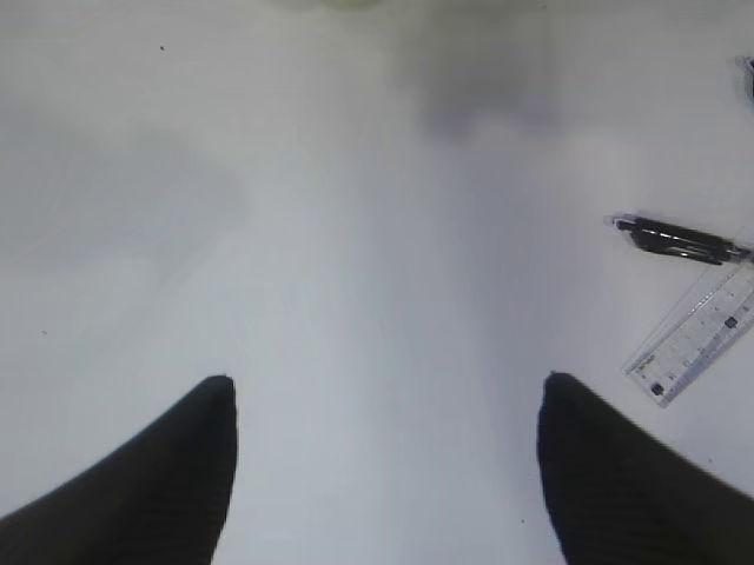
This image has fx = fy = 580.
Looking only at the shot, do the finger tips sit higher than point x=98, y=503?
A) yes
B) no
A) yes
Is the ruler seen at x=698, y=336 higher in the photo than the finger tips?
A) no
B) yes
B) yes
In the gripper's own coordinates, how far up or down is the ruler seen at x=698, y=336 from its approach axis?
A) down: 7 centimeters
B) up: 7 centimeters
A) down: 7 centimeters
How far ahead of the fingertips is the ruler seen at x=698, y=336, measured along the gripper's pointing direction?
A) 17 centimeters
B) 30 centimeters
A) 17 centimeters
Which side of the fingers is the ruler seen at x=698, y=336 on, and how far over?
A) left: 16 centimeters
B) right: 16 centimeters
B) right: 16 centimeters
